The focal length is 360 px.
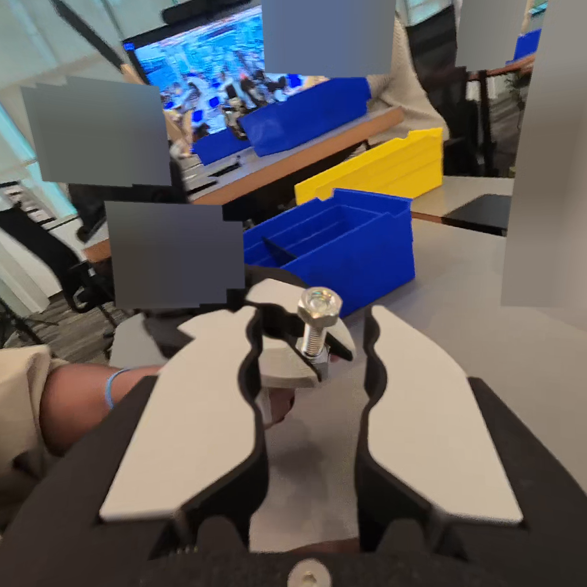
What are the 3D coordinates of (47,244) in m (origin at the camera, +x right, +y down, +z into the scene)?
(-1.453, -0.266, 2.269)

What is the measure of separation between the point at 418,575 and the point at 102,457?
0.061 metres

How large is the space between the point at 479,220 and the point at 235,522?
1.913ft

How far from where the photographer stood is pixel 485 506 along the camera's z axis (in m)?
0.057

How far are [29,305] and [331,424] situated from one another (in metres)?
5.353

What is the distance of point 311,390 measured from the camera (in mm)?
354

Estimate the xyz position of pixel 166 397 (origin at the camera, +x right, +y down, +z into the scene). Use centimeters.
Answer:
(-3.0, 2.5, 8.4)

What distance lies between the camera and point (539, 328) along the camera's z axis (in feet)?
1.017

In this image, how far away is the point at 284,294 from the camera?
0.213m

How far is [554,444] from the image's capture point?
0.707 feet

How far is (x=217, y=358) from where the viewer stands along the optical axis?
0.098m

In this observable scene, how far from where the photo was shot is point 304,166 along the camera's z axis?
2.650 feet

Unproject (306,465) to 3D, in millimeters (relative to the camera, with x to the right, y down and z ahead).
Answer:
(11, 142, 275)

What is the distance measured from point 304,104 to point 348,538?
0.909 m

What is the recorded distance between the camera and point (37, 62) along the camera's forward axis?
4.302m

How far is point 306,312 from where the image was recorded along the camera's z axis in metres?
0.145
